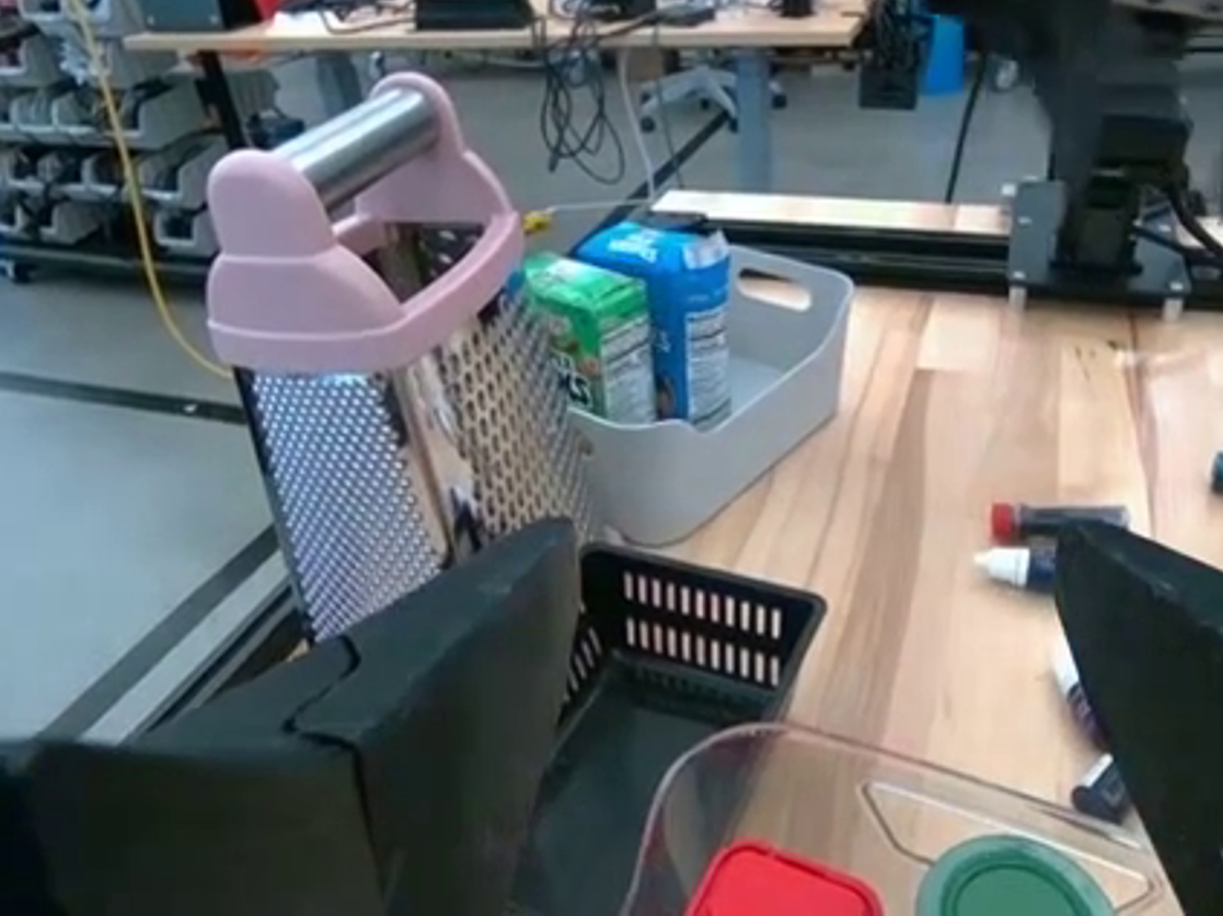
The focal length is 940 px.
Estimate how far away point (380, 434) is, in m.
0.313
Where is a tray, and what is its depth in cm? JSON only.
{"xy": [695, 637], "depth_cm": 40.6}
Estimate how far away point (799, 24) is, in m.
1.958
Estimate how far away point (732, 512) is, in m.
0.508
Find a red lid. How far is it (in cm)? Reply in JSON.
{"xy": [753, 868], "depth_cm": 24.8}
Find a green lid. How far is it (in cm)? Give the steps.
Pixel: (998, 874)
Edge pixels: (926, 875), (1088, 875)
Size in pixels = 1088 − 926 = 162 px
Real size ≈ 3.8 cm
Depth = focal length × real size ÷ size in pixels = 940 × 3.8 ÷ 162 = 22.0 cm
